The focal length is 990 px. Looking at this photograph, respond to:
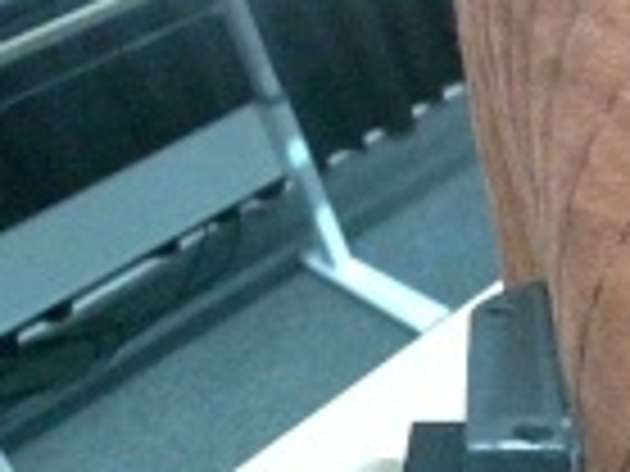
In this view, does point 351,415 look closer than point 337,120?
Yes

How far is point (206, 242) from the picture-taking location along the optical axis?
2330mm

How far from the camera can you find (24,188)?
2.058 metres

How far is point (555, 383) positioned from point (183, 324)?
6.708 feet

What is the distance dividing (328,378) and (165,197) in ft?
1.487

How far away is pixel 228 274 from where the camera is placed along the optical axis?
2.228m

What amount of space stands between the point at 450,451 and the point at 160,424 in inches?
69.69

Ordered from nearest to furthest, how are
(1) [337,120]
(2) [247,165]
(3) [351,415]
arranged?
(3) [351,415], (2) [247,165], (1) [337,120]

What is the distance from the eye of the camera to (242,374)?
1860 millimetres

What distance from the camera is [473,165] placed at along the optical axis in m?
2.245

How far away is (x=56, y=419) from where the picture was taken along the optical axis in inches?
77.25

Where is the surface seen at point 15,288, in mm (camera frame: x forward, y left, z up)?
(1787, 496, -95)

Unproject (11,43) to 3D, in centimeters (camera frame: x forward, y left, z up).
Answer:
(127.5, 34.9, 22.3)

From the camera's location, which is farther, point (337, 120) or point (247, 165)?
point (337, 120)

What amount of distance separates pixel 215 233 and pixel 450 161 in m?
0.565

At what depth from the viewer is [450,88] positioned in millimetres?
2594

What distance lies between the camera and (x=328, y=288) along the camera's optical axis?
2.020m

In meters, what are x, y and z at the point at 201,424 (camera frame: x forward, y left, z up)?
(1.760, 0.191, -0.331)

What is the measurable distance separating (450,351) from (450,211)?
59.07 inches

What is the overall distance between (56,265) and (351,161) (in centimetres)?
91.1

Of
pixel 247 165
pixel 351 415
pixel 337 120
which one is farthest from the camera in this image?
pixel 337 120

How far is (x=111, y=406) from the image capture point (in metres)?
1.934

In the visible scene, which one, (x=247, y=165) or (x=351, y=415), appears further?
(x=247, y=165)
